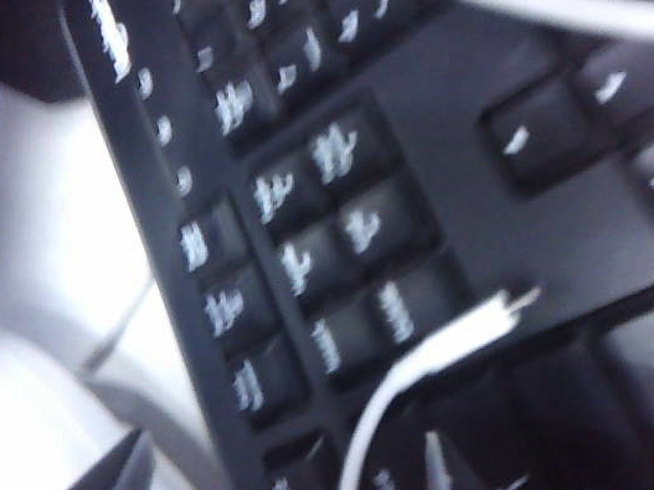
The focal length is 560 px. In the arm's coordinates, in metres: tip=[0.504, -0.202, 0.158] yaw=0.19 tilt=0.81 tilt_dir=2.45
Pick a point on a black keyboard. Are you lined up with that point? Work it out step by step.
Black keyboard: at (353, 151)
Where the gripper would land if lowered vertically: (380, 401)
Gap right in the picture ≈ -0.008 m
Gap up in the picture ≈ 0.054 m
Picture right, in the arm's axes = (cos(yaw), sin(yaw)) = (cos(0.19), sin(0.19)) = (0.982, 0.189)
Picture up, in the arm's axes = (-sin(yaw), cos(yaw)) = (-0.189, 0.982)
Move = gap right × picture right + gap up × picture up = -0.008 × (0.982, 0.189) + 0.054 × (-0.189, 0.982) = (-0.018, 0.052) m
Goal = tip + move = (0.504, -0.202) + (-0.018, 0.052) = (0.486, -0.150) m
Distance to move = √((-0.018)² + 0.052²) = 0.055 m
Lined up (within 0.02 m)? 0.055 ≥ 0.02, so no
